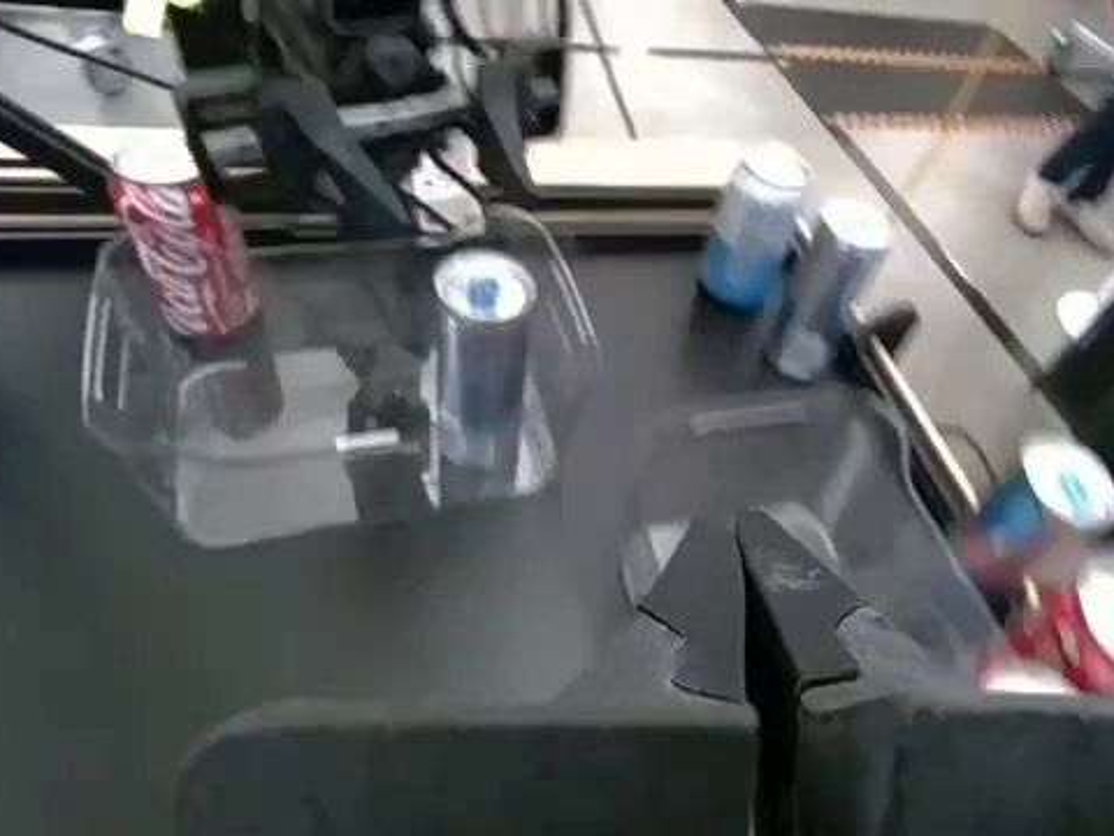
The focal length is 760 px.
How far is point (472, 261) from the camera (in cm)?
41.1
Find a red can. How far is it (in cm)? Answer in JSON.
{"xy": [186, 235], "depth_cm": 44.6}
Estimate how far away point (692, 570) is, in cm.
8.5
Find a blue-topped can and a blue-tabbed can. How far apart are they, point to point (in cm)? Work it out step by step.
Blue-topped can: pixel (1047, 509), depth ≈ 39.0 cm
Blue-tabbed can: pixel (481, 279), depth ≈ 40.3 cm
Difference in the image plane ≈ 32.1 cm
Depth difference = 40.3 - 39.0 = 1.3 cm
Straight-line distance = sqrt(difference in the image plane^2 + depth difference^2) = sqrt(32.1^2 + 1.3^2) = 32.1 cm
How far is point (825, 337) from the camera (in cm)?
56.8
